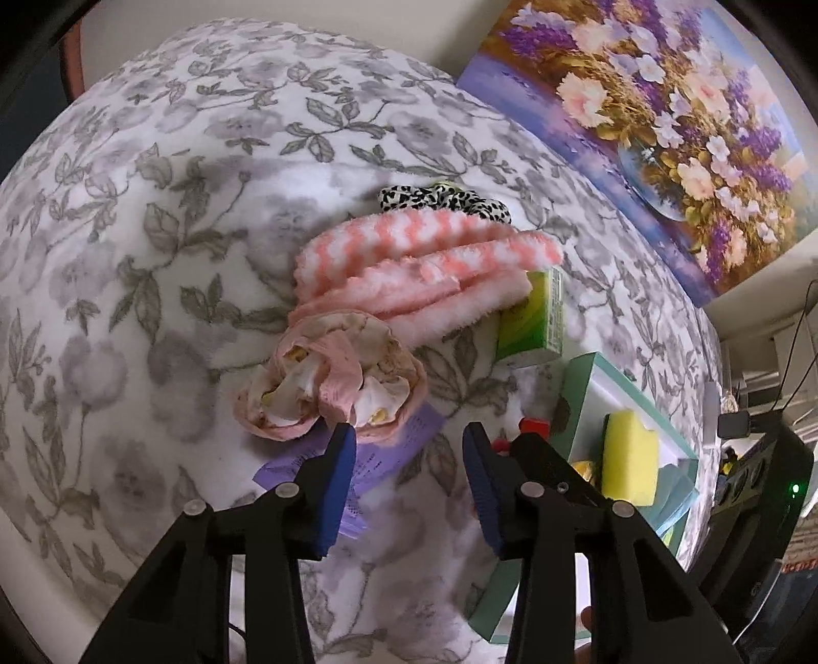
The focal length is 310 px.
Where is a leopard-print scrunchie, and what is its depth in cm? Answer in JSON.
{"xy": [445, 198], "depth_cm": 20.5}
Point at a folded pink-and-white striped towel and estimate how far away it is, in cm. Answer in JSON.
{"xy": [424, 270], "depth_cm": 14.2}
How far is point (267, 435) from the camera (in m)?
0.132
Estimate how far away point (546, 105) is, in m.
0.289
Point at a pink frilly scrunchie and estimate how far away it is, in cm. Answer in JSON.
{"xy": [332, 383], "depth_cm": 12.4}
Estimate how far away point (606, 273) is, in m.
0.291
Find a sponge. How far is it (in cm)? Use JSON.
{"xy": [631, 454], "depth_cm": 18.2}
